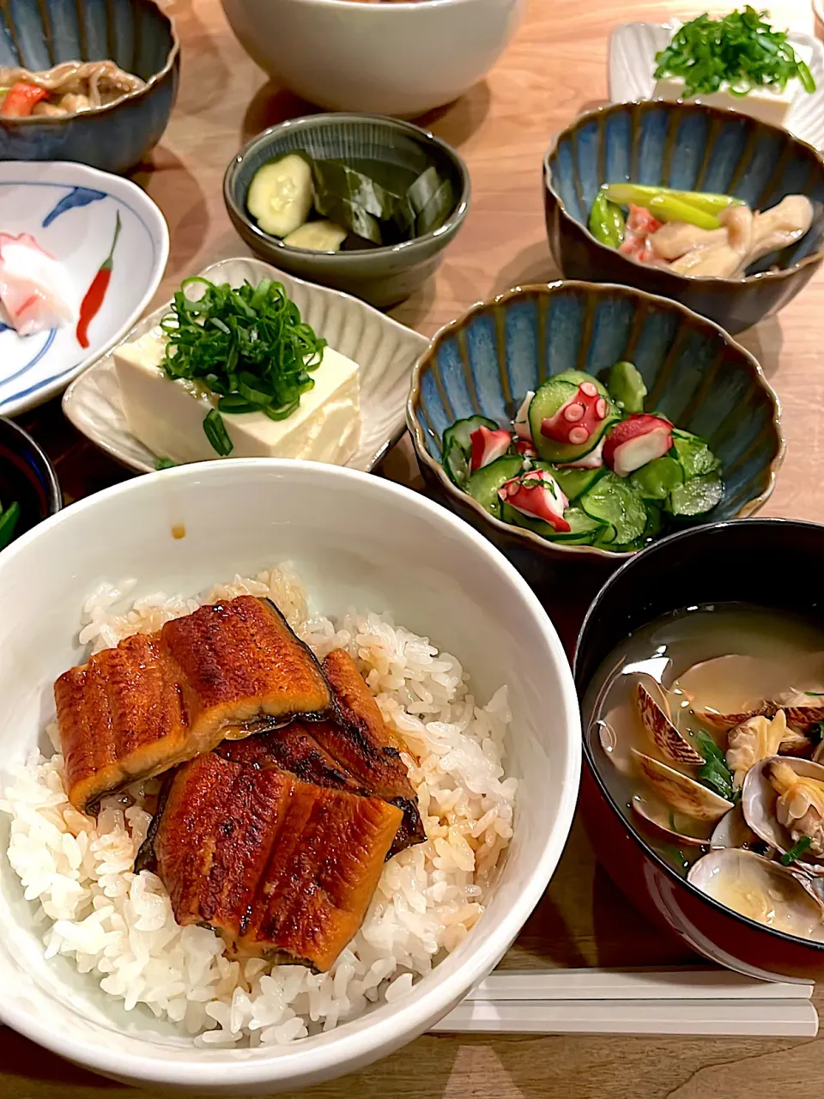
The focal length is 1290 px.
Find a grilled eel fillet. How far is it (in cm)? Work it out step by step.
Location: (181, 695)
Opposite edges: (63, 745), (302, 644)
Size in pixels = sqrt((302 - 63)^2 + (745 - 644)^2) = 259 px
True size: about 7.3 cm
Depth = focal length * true size / size in pixels = 1290 * 7.3 / 259 = 36.4 cm
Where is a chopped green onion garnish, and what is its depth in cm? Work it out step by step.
Location: (242, 350)
Opposite edges: (173, 302), (303, 392)
Size in pixels = sqrt((303 - 173)^2 + (392 - 302)^2) = 158 px
True size: about 5.8 cm
Depth = focal length * true size / size in pixels = 1290 * 5.8 / 158 = 47.4 cm
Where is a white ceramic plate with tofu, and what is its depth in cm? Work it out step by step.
Location: (320, 413)
Opposite edges: (63, 407), (422, 350)
Size in pixels = sqrt((422 - 63)^2 + (407 - 350)^2) = 363 px
True size: about 14.4 cm
Depth = focal length * true size / size in pixels = 1290 * 14.4 / 363 = 51.2 cm
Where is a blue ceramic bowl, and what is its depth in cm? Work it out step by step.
Location: (591, 345)
Opposite edges: (413, 375), (776, 401)
Size in pixels = sqrt((776 - 413)^2 + (401 - 375)^2) = 364 px
True size: about 13.8 cm
Depth = focal length * true size / size in pixels = 1290 * 13.8 / 364 = 48.9 cm
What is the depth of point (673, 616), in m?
0.433
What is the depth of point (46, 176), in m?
0.569
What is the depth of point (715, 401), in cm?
48.7
